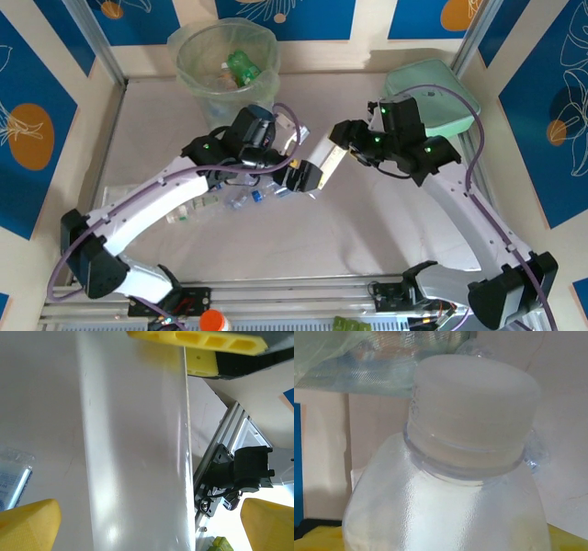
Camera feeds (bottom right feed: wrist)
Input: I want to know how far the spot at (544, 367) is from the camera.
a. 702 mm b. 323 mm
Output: b
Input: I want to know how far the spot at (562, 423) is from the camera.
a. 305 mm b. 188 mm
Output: a
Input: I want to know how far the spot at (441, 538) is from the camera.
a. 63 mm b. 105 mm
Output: a
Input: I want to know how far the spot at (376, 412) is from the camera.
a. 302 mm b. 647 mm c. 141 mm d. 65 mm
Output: b
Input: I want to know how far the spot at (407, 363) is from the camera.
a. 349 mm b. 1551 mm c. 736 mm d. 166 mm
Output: a
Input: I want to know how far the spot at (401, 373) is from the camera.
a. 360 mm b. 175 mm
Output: a
